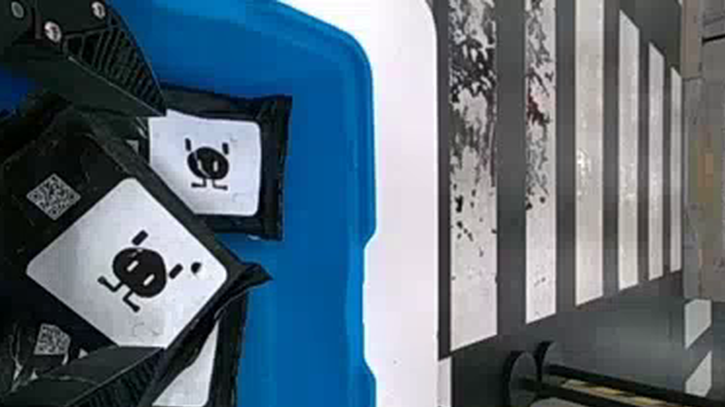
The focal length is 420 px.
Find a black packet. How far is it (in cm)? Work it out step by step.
Location: (43, 172)
Edges: (19, 321), (152, 176)
Apparent size = √((152 − 19)² + (321 − 176)²) = 197 px
True size ≈ 8.5 cm
Distance from the camera = focal length × true size / apparent size = 420 × 8.5 / 197 = 18.1 cm
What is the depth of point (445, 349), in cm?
177.4
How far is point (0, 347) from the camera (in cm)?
18.2
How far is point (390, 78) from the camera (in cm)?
38.0
